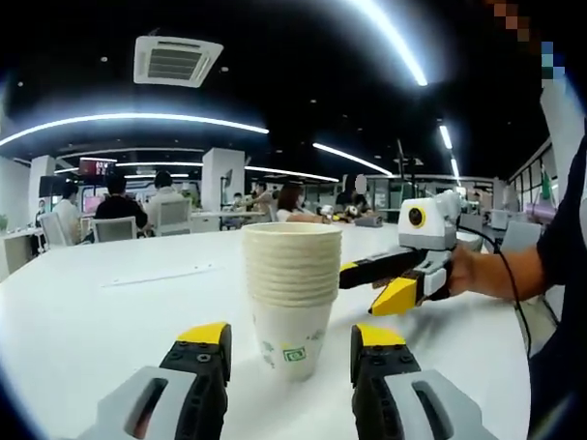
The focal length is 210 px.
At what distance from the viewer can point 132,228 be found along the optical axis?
142.2 centimetres

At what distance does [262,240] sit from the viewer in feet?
0.388

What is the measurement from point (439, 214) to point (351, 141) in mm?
4974

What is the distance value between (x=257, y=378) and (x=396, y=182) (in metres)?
5.691

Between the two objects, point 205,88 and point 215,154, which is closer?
point 205,88

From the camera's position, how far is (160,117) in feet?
9.371

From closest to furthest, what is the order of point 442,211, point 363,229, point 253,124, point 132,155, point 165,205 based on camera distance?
point 442,211
point 363,229
point 165,205
point 253,124
point 132,155

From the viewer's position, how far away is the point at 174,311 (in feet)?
0.762

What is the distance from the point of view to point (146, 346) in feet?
0.480

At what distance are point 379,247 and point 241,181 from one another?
540.1 centimetres

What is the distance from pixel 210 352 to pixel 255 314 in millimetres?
64

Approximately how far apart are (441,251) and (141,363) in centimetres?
34.7

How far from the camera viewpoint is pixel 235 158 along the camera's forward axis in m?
5.552

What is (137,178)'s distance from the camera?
4944 mm

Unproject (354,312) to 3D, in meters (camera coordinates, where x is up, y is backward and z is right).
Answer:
(-0.127, -0.254, 0.085)

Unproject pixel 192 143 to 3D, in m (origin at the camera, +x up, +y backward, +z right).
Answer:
(2.106, -4.823, -2.707)

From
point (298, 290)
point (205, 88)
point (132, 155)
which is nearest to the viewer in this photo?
point (298, 290)

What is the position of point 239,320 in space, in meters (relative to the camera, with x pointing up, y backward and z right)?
(-0.126, -0.232, -0.069)

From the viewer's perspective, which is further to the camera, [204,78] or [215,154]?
[215,154]

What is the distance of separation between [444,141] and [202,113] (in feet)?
16.922

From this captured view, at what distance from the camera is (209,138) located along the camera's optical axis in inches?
183.00

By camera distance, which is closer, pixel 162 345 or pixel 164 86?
pixel 162 345

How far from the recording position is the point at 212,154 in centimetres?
517.9
